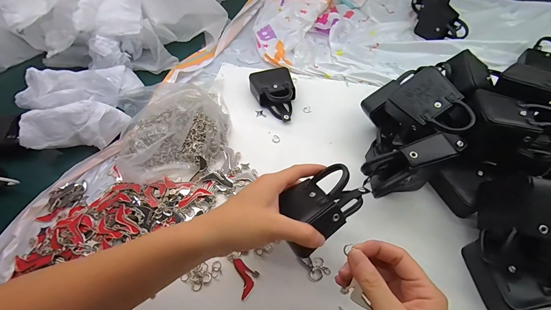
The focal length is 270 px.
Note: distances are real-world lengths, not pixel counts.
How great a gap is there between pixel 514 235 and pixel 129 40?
679mm

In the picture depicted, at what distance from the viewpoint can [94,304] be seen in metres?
0.220

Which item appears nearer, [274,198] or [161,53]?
[274,198]

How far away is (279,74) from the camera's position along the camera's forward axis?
1.625ft

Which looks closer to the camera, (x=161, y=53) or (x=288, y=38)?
(x=161, y=53)

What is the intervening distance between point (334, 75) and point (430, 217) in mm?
313

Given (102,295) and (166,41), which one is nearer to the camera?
(102,295)

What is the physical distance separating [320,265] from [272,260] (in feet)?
0.197

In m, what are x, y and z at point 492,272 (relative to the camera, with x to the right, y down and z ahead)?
(0.241, 0.131, 0.299)

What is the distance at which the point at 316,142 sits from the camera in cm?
45.6

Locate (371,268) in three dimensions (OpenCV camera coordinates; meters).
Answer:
(0.079, 0.094, 0.222)

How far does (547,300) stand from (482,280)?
0.055m

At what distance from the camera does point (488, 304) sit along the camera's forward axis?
0.994 ft

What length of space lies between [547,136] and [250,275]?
41.7cm

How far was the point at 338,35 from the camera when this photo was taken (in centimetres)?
61.1

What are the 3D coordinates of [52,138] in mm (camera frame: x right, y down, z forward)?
(-342, -26, 413)

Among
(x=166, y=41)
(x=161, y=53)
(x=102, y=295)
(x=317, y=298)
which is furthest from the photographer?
(x=166, y=41)

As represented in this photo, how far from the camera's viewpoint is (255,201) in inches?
9.57

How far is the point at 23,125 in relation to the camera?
0.394 meters

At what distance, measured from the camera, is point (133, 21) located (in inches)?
19.32

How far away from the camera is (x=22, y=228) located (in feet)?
1.155

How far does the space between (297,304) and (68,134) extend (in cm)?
41.8

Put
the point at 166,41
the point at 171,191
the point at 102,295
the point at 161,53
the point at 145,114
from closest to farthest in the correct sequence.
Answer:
1. the point at 102,295
2. the point at 171,191
3. the point at 145,114
4. the point at 161,53
5. the point at 166,41
